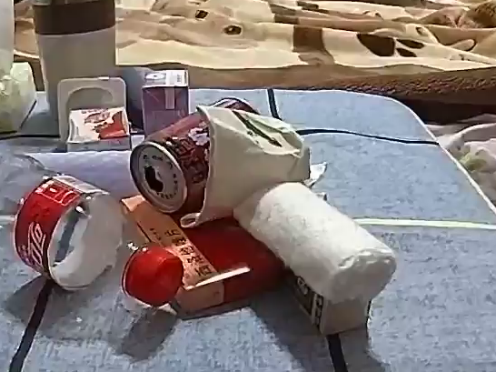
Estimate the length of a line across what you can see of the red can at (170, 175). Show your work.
Actual size ~ 5.3 cm
Edge pixels: (170, 126), (170, 213)
Apparent size = 213 - 126 = 87 px
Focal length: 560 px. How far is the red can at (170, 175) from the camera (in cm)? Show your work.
Distance = focal length * actual size / apparent size = 560 * 5.3 / 87 = 34.1 cm
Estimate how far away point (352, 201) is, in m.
0.395
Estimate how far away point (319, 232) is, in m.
0.270
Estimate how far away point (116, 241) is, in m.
0.313
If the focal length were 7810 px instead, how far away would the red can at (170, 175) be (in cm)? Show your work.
Distance = focal length * actual size / apparent size = 7810 * 5.3 / 87 = 475.8 cm
